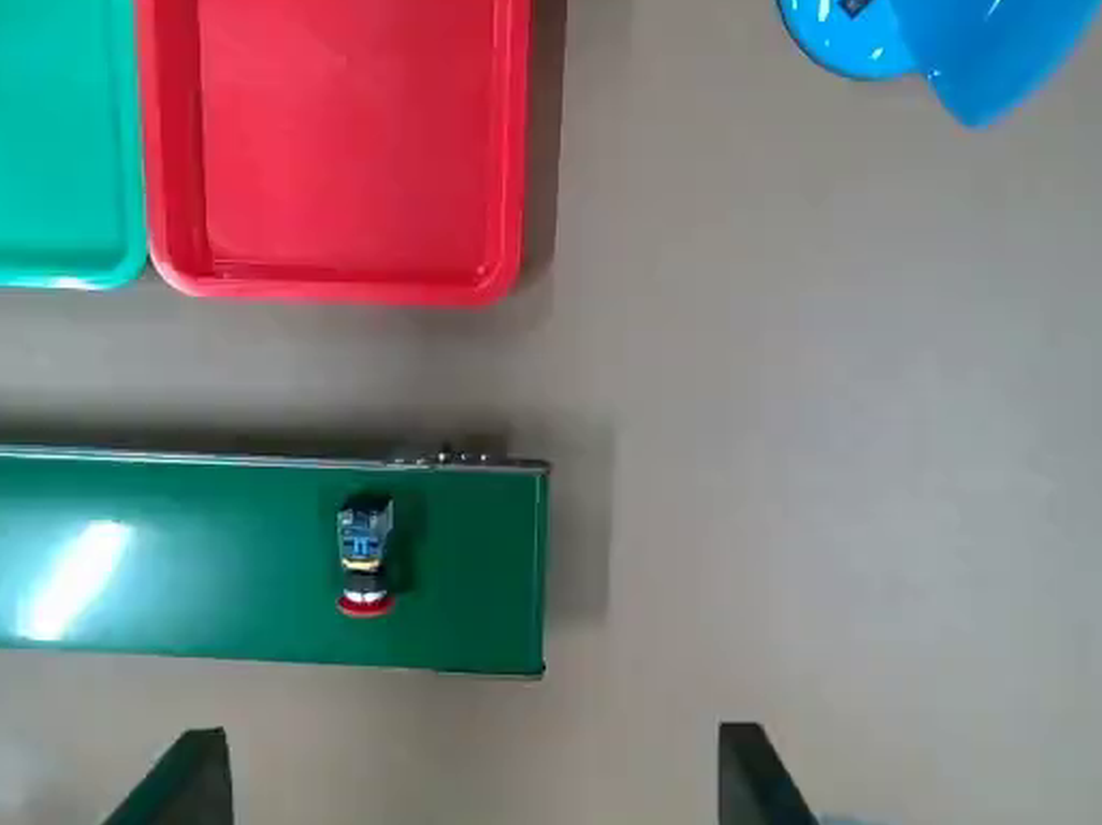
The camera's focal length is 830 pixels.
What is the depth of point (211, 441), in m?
0.645
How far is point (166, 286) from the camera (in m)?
0.619
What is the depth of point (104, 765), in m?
0.713
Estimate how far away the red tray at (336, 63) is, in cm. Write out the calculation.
Real size ≈ 25.8 cm
Edge pixels: (145, 111), (525, 111)
Apparent size = 525 − 145 = 380 px
Depth = focal length × real size ÷ apparent size = 830 × 25.8 ÷ 380 = 56.4 cm
